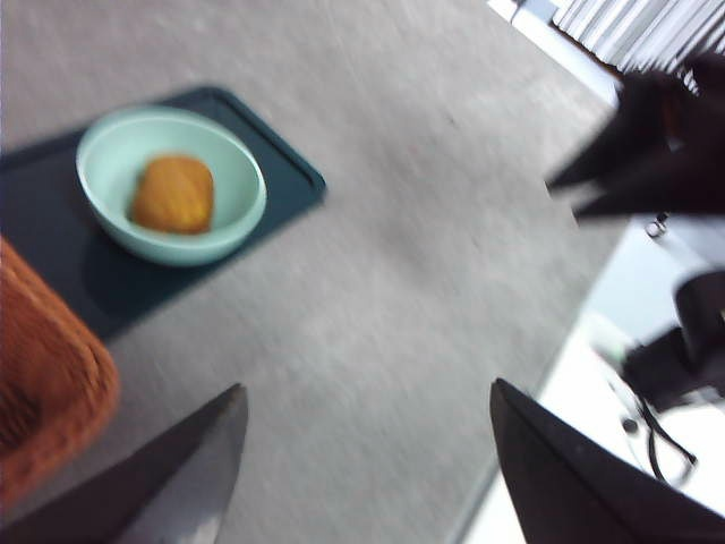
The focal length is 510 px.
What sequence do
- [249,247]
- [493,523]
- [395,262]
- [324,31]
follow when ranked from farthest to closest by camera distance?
[324,31], [395,262], [249,247], [493,523]

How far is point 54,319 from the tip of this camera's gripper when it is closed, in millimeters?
219

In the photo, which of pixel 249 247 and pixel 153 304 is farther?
pixel 249 247

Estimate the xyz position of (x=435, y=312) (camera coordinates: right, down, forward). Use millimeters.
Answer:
(58, 35, 461)

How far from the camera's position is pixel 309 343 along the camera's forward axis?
0.39 meters

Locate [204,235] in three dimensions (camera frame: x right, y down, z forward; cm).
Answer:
(-12.4, -2.8, 38.2)

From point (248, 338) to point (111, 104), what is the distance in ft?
0.82

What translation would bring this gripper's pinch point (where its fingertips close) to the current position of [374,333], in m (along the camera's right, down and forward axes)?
(0.002, 0.021, 0.298)

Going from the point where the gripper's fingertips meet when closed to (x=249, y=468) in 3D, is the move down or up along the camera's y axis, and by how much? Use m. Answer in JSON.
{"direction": "down", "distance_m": 0.094}

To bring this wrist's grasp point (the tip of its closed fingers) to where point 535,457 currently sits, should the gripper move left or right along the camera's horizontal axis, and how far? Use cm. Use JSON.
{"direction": "right", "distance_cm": 2.9}

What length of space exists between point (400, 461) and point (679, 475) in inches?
10.94

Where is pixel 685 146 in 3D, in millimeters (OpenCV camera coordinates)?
(151, -61, 249)

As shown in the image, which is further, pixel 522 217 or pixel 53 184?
pixel 522 217

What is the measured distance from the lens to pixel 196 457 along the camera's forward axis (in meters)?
0.09

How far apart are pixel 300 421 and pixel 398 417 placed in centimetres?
7.6

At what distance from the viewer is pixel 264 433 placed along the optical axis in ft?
1.12

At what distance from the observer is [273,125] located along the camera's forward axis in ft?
1.70

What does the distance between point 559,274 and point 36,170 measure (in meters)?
0.49

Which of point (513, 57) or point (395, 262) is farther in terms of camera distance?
point (513, 57)

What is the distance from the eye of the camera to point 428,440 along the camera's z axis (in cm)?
38.7

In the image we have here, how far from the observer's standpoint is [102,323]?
0.34 metres

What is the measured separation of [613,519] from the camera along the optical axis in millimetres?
71

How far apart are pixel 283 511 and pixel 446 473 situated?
124 millimetres

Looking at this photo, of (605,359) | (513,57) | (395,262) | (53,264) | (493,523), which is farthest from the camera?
(513,57)

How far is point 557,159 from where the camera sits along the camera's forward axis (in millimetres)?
707

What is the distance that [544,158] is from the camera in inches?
27.27

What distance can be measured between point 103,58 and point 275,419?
0.37 meters
